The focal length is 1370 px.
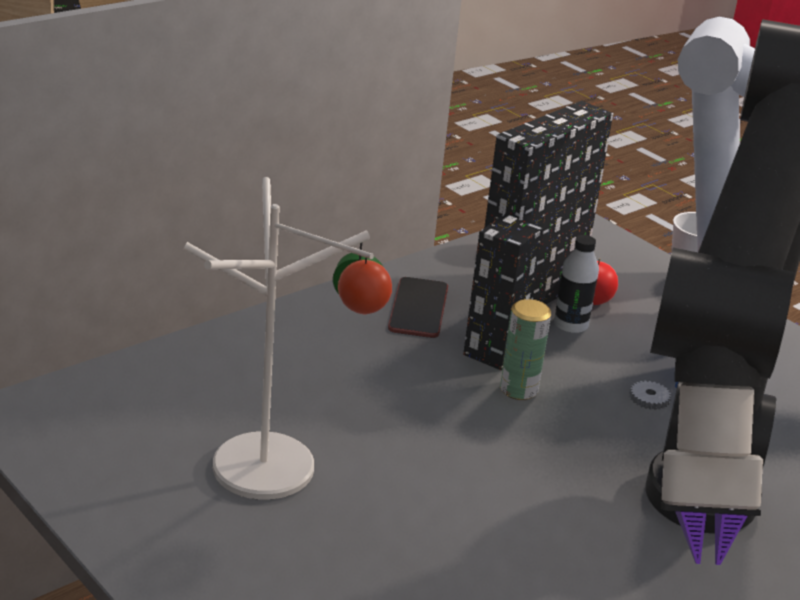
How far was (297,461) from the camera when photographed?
66.60 inches

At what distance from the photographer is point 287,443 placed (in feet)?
5.648

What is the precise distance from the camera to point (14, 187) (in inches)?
81.93

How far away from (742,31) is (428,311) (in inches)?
23.58

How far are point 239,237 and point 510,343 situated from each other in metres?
0.751

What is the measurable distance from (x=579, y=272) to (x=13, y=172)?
2.830ft

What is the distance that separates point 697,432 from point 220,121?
1.218 metres

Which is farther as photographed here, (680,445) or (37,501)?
(37,501)

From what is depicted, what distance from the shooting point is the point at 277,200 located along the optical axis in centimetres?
244.7

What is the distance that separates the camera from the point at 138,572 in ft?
4.983

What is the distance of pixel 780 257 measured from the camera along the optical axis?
132.6 cm

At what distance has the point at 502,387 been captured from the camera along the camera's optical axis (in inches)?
73.93

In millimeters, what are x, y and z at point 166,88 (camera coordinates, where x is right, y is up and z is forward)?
(-372, 337, 2181)

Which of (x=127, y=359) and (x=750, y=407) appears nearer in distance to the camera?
(x=750, y=407)

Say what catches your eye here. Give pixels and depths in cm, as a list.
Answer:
- can [525,349]: 182.7 cm
- gear [650,395]: 189.2 cm

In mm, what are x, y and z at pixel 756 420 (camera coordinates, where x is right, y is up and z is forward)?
(419, -142, 1609)

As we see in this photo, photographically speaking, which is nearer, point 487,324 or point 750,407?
point 750,407

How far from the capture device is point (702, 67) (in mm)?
1864
